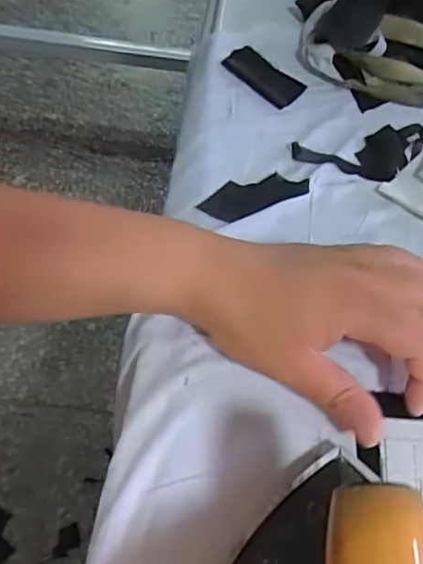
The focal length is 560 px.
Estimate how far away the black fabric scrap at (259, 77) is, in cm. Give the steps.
Endpoints: (232, 51), (295, 100)
Actual size ≈ 5.6 cm
Size in the image = √((295 − 232)² + (100 − 51)²) = 80 px
Distance from the camera = focal length × actual size / size in the image = 560 × 5.6 / 80 = 39.2 cm
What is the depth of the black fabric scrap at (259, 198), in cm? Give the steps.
Endpoints: (210, 216), (308, 179)
Actual size ≈ 6.5 cm
Size in the image = √((308 − 210)² + (216 − 179)²) = 105 px
Distance from the camera = focal length × actual size / size in the image = 560 × 6.5 / 105 = 34.7 cm
